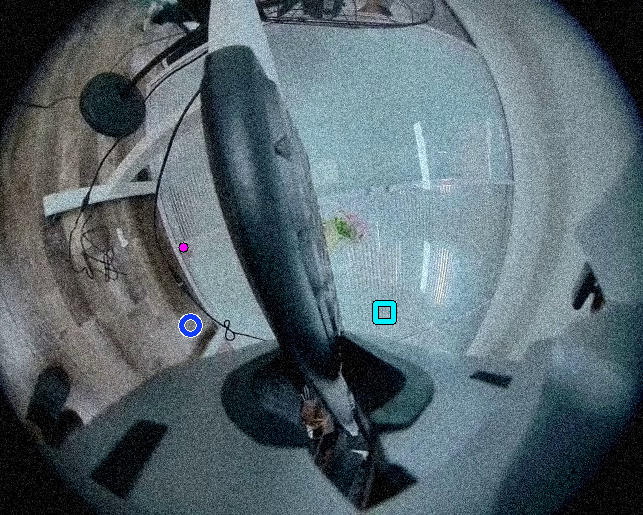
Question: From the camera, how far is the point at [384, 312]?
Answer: 36.2 in

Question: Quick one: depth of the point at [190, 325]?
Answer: 24.6 in

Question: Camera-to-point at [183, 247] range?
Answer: 25.1 in

